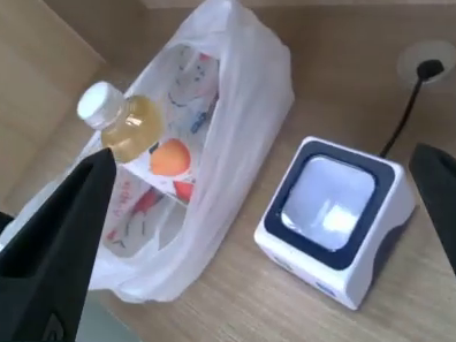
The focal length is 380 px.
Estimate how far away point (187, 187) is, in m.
0.395
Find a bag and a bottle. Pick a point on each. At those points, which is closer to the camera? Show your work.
Bag: pixel (147, 272), depth: about 36.9 cm
Bottle: pixel (128, 121), depth: about 33.1 cm
Depths: 33.1 < 36.9
Closer: bottle
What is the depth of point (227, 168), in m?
0.379
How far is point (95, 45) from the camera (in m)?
0.700
